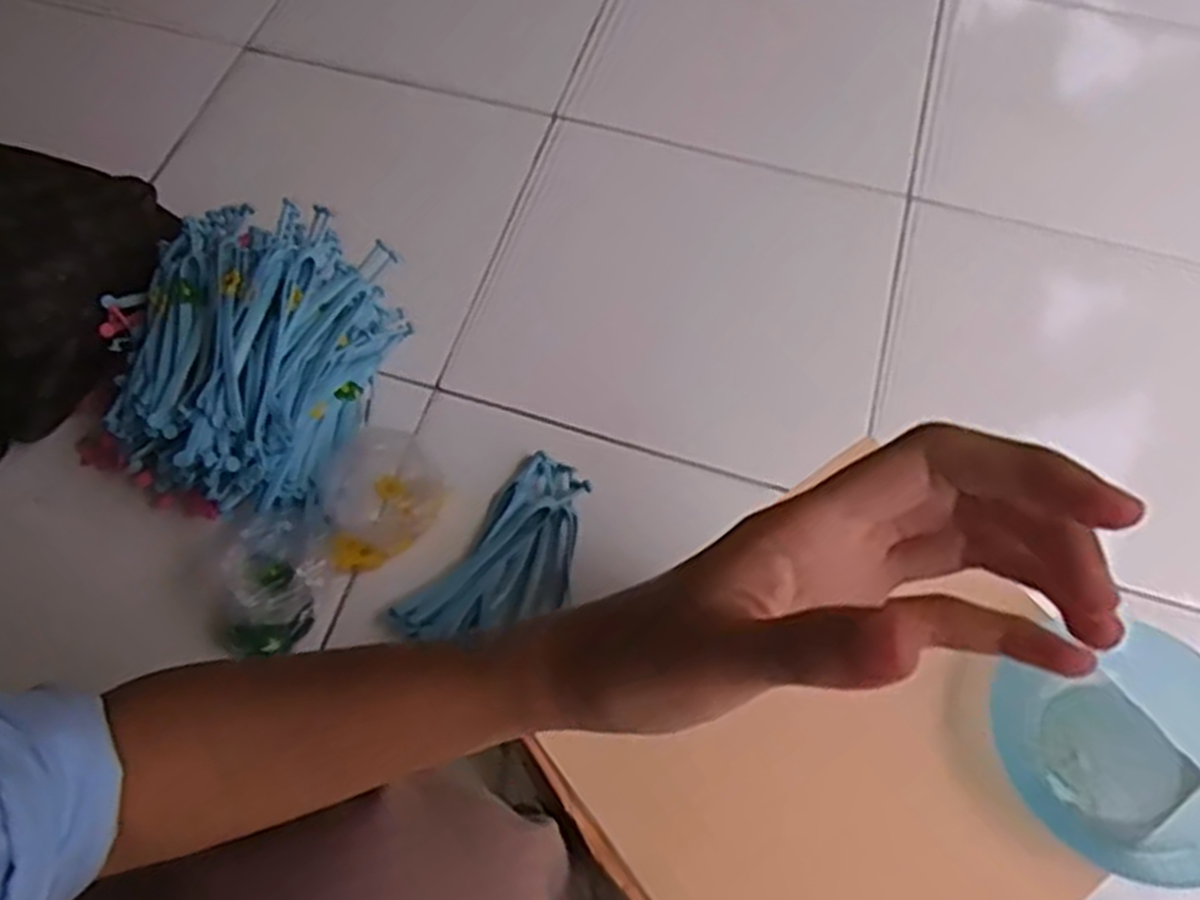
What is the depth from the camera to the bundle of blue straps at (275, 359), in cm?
81.2
